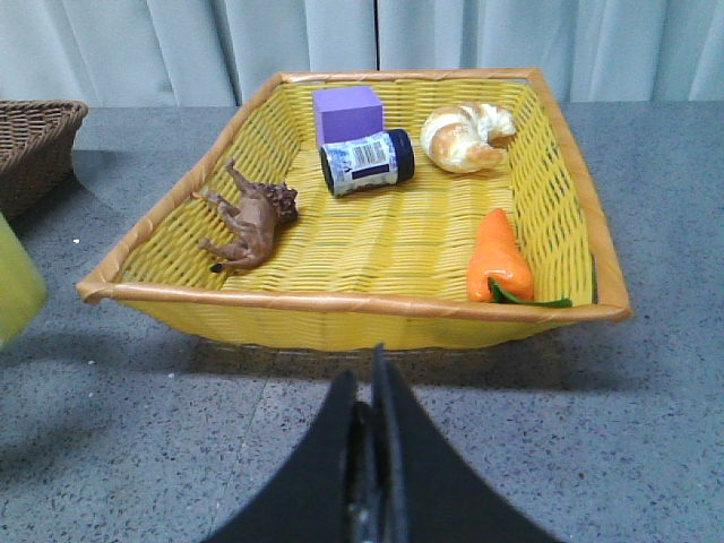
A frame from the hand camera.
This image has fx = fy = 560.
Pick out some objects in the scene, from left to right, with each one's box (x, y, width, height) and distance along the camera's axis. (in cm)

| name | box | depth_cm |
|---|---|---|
| brown wicker basket | [0, 101, 88, 117] | 57.0 |
| yellow basket | [77, 68, 553, 283] | 41.5 |
| brown toy animal | [193, 160, 105, 113] | 43.2 |
| purple block | [312, 86, 71, 61] | 51.1 |
| beige plush toy | [420, 102, 96, 71] | 50.0 |
| orange toy carrot | [467, 208, 67, 93] | 34.9 |

